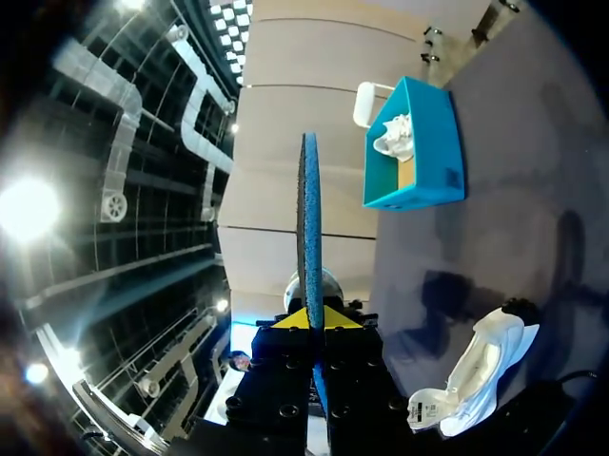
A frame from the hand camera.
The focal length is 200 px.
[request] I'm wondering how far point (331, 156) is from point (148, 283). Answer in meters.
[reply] 4.297
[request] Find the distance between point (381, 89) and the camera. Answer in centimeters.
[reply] 149.9
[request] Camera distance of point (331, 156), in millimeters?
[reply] 1796
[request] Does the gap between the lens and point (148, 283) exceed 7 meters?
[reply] no
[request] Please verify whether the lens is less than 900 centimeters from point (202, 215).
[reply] yes
